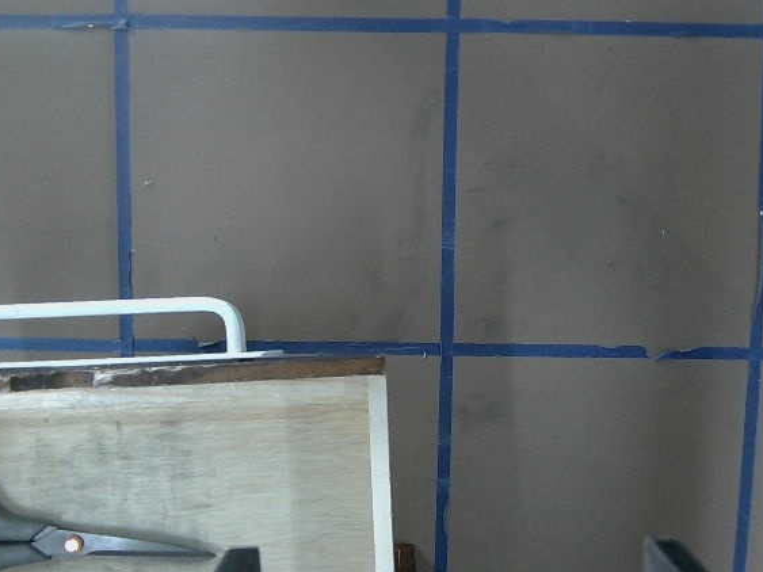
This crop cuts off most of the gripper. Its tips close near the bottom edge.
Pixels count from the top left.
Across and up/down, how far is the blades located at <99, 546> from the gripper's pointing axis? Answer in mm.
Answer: left 186 mm, down 88 mm
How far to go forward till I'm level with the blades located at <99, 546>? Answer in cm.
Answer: 18.8 cm
